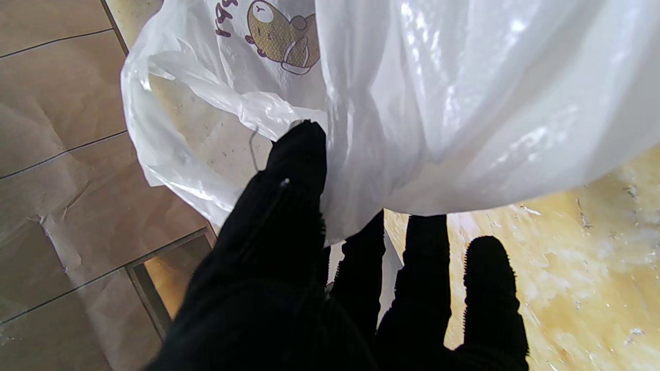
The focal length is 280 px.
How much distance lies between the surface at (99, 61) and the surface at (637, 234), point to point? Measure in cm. about 77.3 centimetres
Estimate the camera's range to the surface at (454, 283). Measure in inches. about 15.1 inches
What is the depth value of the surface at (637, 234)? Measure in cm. about 15.0 centimetres
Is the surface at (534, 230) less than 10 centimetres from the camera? no
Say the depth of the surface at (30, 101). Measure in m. about 0.497 metres
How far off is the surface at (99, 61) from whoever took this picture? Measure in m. about 0.538 metres
